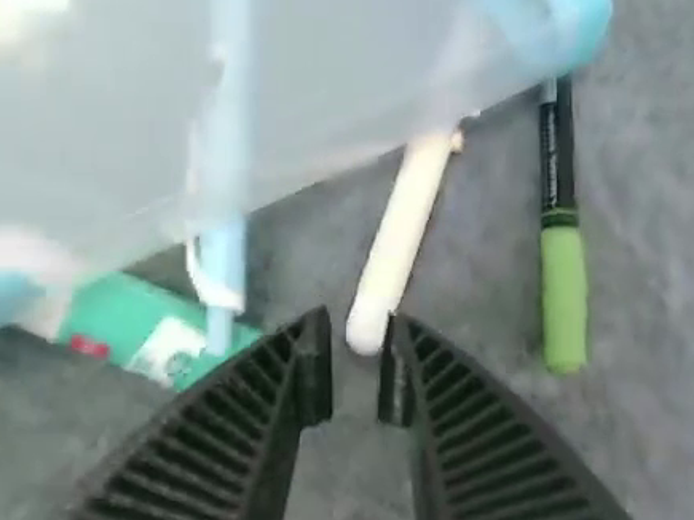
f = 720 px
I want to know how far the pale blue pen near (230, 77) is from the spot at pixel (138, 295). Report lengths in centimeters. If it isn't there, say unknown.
about 6.4 centimeters
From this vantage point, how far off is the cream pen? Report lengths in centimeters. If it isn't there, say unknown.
about 19.7 centimeters
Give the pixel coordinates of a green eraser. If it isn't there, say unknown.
(142, 334)
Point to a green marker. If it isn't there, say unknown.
(557, 238)
